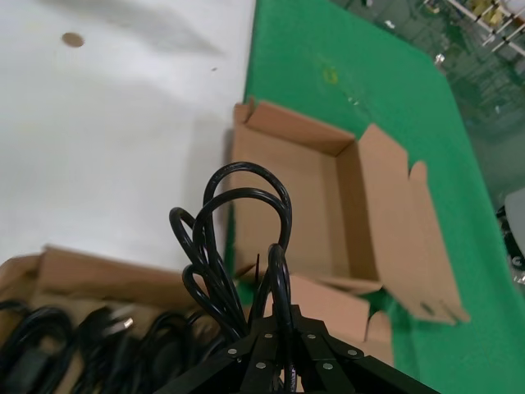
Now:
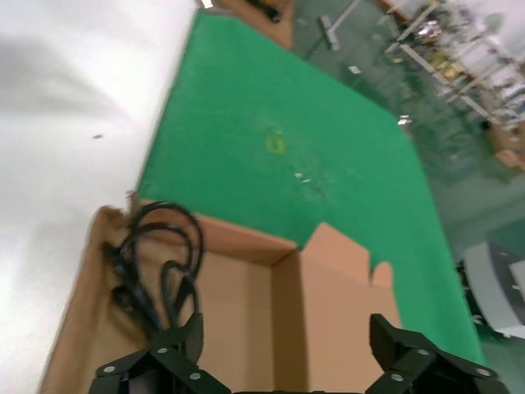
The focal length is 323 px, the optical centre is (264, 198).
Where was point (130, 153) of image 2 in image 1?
[235, 80]
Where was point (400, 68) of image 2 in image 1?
[439, 19]
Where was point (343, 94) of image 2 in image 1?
[382, 38]
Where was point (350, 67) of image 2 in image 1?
[386, 22]
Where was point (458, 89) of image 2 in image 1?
[506, 35]
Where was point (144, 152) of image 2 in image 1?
[243, 80]
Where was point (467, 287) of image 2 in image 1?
[509, 231]
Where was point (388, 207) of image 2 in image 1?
[423, 127]
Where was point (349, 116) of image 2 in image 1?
[388, 56]
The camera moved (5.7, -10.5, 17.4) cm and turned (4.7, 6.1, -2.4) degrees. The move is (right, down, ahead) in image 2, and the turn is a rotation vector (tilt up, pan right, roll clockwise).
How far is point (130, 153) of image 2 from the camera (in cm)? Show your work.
In image 1: (235, 80)
Lens distortion: small
With the camera's turn undone = (235, 80) rotated by (-4.7, -6.1, 2.4) degrees = (205, 106)
Parallax in x = 205 - 130 = 75 px
Pixels from centre = 205 - 264 = -59 px
Depth = (focal length * move right - pixels from centre * move ahead) / parallax = (323 * 5.7 - (-59) * 17.4) / 75 = (1841.1 - (-1026.6)) / 75 = 2867.7 / 75 = 38.2 cm
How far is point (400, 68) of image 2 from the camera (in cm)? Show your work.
In image 1: (439, 19)
Lens distortion: small
With the camera's turn undone = (439, 19) rotated by (-4.7, -6.1, 2.4) degrees = (397, 66)
Parallax in x = 397 - 400 = -3 px, too small to triangulate
Depth by eye ~ 382.5 cm
